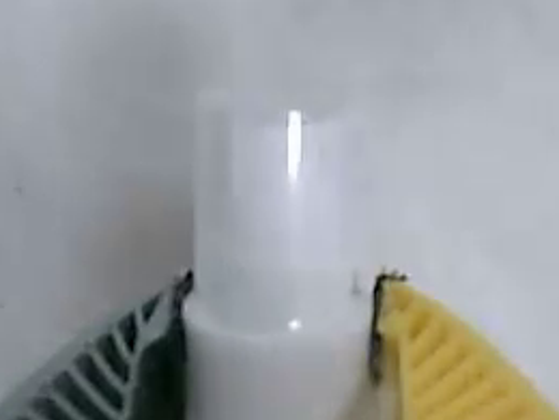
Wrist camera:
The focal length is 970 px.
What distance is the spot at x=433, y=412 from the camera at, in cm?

10.3cm

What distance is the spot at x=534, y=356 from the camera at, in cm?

13.9cm

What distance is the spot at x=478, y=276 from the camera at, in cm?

13.9cm

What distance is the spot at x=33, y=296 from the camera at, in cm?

15.1cm

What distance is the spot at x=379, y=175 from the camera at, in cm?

14.0cm

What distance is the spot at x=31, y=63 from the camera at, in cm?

14.7cm

